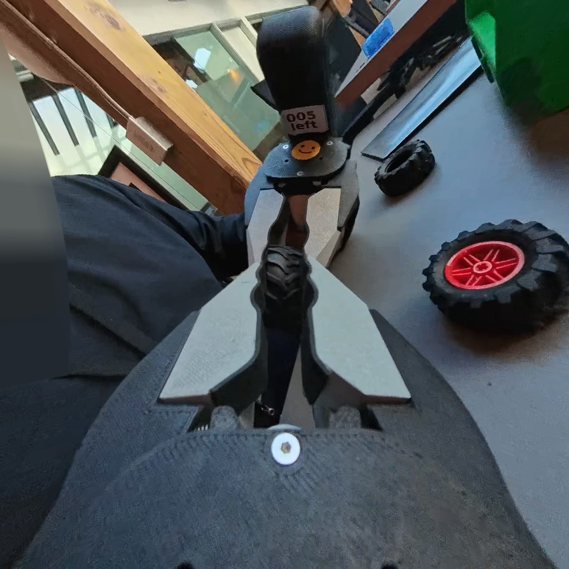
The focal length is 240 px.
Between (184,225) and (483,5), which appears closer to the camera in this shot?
(483,5)

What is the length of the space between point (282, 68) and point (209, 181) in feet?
2.389

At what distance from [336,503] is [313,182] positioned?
20.0cm

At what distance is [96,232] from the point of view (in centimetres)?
27.7

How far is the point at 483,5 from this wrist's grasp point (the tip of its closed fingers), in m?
0.364

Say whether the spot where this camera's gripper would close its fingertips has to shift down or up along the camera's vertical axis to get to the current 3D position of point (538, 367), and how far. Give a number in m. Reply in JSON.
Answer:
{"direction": "down", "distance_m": 0.048}

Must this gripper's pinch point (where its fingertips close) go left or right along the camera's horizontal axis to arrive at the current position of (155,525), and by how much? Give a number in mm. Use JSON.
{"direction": "left", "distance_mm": 21}

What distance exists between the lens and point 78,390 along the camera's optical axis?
197 mm

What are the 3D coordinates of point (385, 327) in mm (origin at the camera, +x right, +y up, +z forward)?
(37, -15, 87)

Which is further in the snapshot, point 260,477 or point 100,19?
point 100,19

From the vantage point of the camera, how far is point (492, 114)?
8.69 inches

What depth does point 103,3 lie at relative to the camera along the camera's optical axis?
64.8 centimetres

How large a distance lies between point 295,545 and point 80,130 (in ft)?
14.283

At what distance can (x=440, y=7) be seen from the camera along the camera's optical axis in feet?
1.218

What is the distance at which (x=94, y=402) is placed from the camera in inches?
7.86

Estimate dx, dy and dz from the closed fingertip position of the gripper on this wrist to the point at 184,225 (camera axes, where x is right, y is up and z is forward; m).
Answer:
(-0.179, 0.091, 0.274)

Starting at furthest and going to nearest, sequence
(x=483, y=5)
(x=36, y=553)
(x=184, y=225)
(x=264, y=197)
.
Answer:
(x=184, y=225) > (x=483, y=5) > (x=264, y=197) > (x=36, y=553)

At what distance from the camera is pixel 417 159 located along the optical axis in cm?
22.8

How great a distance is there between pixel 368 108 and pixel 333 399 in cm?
93.8

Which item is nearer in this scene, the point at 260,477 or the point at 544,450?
the point at 260,477

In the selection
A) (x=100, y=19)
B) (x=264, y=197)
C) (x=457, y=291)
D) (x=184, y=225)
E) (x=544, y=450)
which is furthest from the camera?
(x=100, y=19)

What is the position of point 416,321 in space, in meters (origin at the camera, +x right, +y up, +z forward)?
(0.084, -0.024, 0.153)

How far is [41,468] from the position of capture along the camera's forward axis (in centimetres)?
16.6

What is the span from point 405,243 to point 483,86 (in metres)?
0.223

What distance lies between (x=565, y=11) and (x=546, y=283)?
16.2cm

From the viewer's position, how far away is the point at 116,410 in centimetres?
6.0

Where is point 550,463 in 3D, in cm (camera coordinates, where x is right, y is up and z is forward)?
(9.2, -6.2, 8.3)
